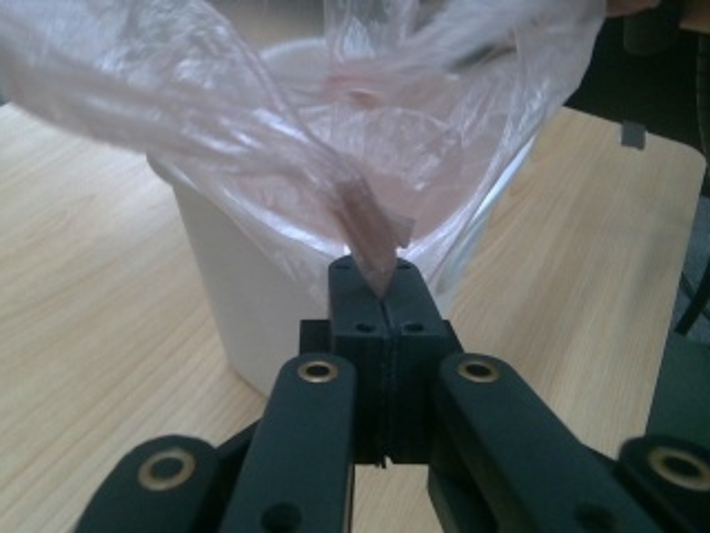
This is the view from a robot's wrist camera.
the point at <322, 480> → the point at <120, 383> length (centimeters): 25.6
distance camera to the point at <369, 509> (centimeters): 23.7
the point at <637, 132>/the point at <58, 218> farther from lens: point at <637, 132>
